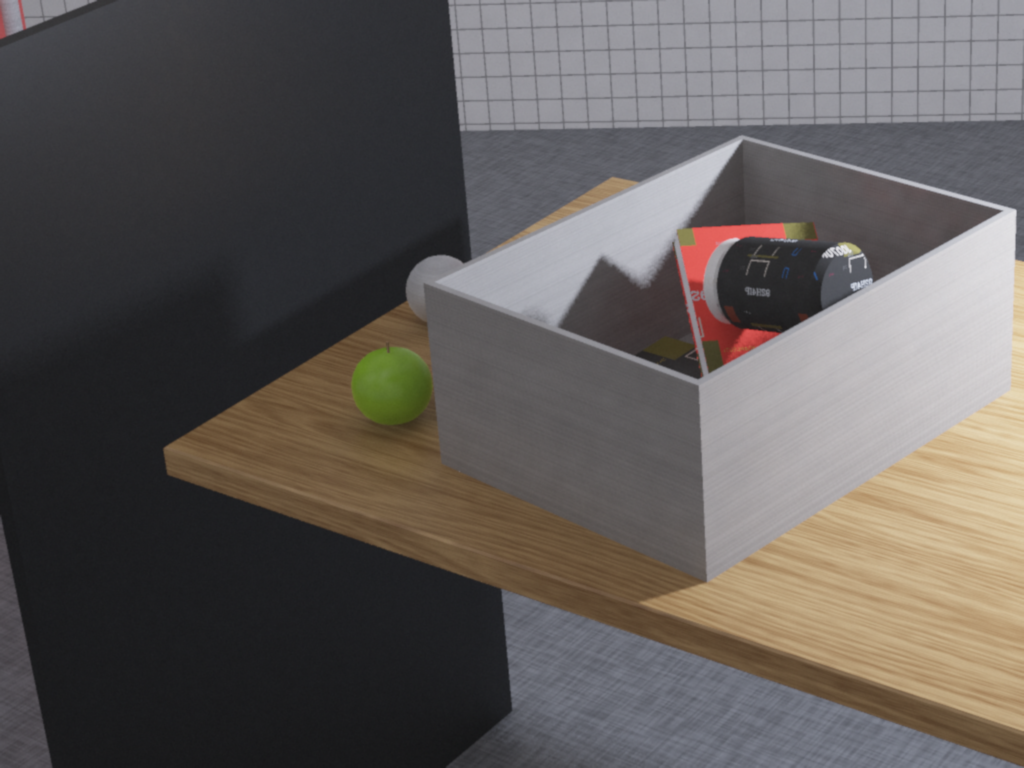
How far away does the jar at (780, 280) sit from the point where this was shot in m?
1.83 m

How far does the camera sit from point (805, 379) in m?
1.75 m

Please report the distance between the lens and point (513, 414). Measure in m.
1.83 m

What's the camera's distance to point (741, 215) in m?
2.12 m

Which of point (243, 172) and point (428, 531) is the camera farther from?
point (243, 172)

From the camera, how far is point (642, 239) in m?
2.03 m

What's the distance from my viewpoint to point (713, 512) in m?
1.72 m

